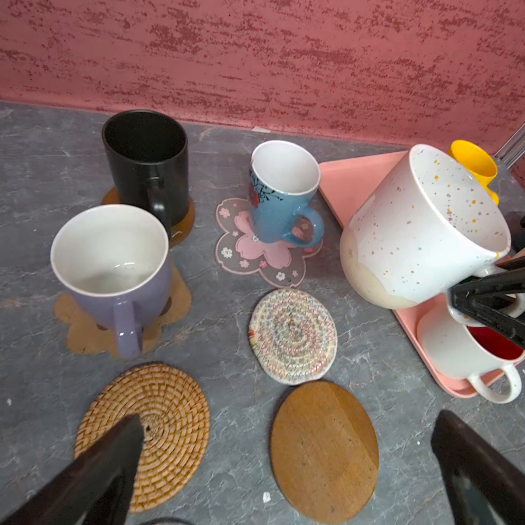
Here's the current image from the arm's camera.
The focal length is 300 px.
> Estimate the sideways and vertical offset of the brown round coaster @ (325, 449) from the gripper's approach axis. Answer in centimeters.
3.7 centimeters right, then 18.9 centimeters down
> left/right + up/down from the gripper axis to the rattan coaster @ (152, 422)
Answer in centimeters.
11.9 centimeters left, then 15.2 centimeters down
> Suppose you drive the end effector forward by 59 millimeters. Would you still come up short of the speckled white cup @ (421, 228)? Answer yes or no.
Yes
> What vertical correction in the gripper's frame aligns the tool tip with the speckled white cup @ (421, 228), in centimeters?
2.3 centimeters up
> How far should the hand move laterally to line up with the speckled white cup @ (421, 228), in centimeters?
8.3 centimeters right
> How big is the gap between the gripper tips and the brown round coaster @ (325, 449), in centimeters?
22.4 centimeters
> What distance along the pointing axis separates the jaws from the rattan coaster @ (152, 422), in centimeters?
11.6 centimeters
